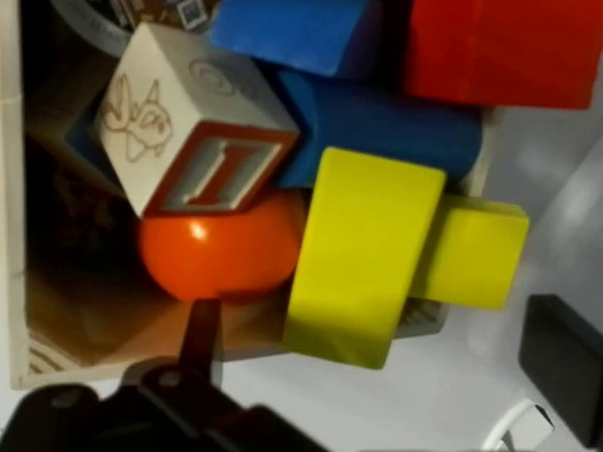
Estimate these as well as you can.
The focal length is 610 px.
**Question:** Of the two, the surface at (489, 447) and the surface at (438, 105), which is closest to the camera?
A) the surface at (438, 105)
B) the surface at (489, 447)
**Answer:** A)

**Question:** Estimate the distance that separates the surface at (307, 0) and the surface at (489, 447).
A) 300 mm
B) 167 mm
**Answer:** A)

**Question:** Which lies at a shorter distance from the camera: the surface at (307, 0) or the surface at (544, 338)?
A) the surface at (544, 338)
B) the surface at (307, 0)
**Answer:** B)

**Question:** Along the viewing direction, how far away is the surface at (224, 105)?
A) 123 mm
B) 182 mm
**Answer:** A)

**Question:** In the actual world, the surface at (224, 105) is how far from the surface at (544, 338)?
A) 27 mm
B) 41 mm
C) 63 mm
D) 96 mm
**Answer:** D)

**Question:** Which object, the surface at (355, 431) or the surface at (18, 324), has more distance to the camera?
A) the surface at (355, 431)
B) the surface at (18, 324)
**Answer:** A)

